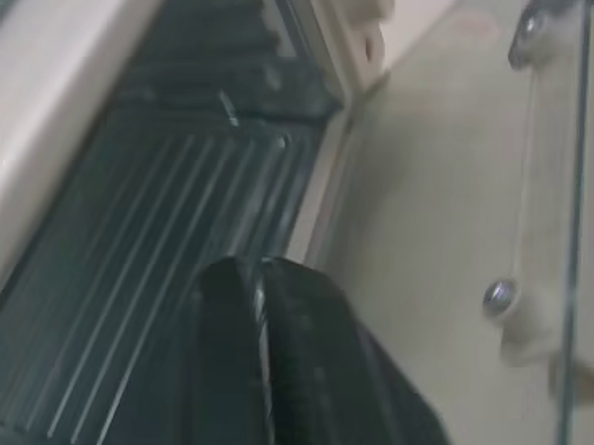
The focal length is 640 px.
- As seen in the photo, which lies farther from the camera: the surface at 0,21 or the surface at 238,172?
= surface at 238,172
- What's the spatial distance between the surface at 405,392 and the surface at 227,274, in millimetres? No need to be exact.
= 26
- Estimate how far from the lens the surface at 405,392 is. (Unit: millimetres) No need to be exact.
= 68
- Which lies at the greater depth: the surface at 175,172 or the surface at 70,26?
= surface at 175,172
- Which is further into the scene, the surface at 227,274 or the surface at 360,0?
= surface at 360,0
